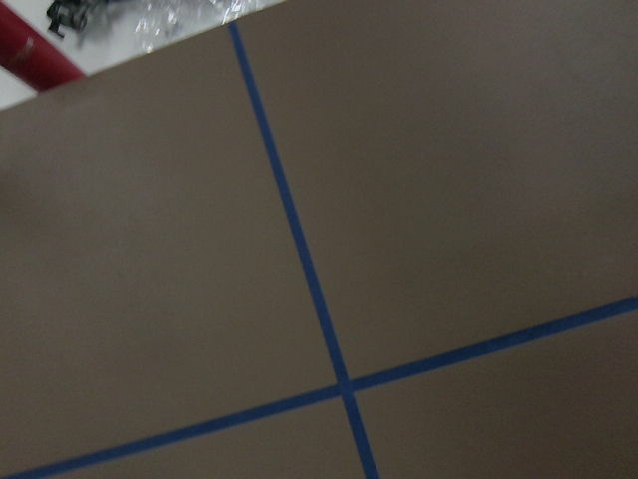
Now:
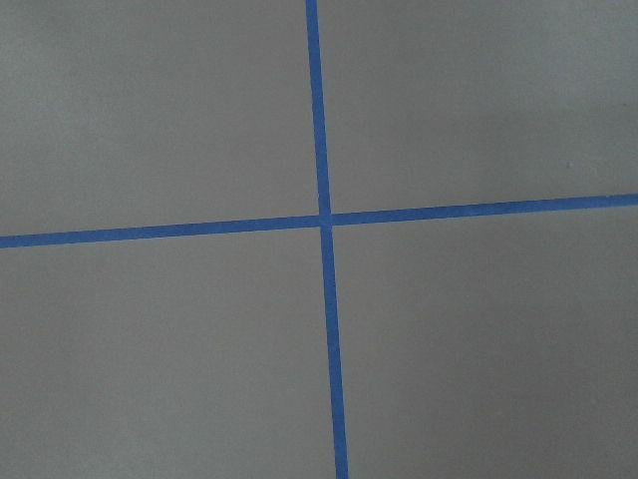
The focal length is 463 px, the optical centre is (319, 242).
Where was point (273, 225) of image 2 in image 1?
[294, 403]
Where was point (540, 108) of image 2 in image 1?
[535, 223]
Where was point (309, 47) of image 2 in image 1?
[293, 219]
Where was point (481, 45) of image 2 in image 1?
[457, 177]
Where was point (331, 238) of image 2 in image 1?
[355, 405]
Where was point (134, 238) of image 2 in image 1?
[159, 446]
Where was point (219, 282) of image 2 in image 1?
[251, 478]
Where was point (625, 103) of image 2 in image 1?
[622, 197]
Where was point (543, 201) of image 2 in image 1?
[568, 317]
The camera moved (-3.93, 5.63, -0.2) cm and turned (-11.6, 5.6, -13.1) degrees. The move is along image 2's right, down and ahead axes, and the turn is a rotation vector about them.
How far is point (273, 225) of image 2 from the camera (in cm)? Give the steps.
Same point in image 1: (294, 403)
Lens distortion: small
With the camera's turn undone = (294, 403) rotated by (11.6, -5.6, 13.1) degrees = (226, 291)
Shift in y = 291 - 225 = 66 px
Pixels from centre = 291 - 242 = 49 px
Depth = (focal length × move down - pixels from centre × move ahead) / shift = (463 × 5.63 - 49 × (-0.2)) / 66 = (2606.69 - (-9.8)) / 66 = 2616.49 / 66 = 39.6 cm
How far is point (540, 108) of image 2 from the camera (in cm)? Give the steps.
Same point in image 1: (535, 223)
Lens distortion: small
With the camera's turn undone = (535, 223) rotated by (11.6, -5.6, 13.1) degrees = (495, 175)
Shift in y = 175 - 108 = 67 px
Pixels from centre = 175 - 242 = -67 px
Depth = (focal length × move down - pixels from centre × move ahead) / shift = (463 × 5.63 - (-67) × (-0.2)) / 67 = (2606.69 - 13.4) / 67 = 2593.29 / 67 = 38.7 cm
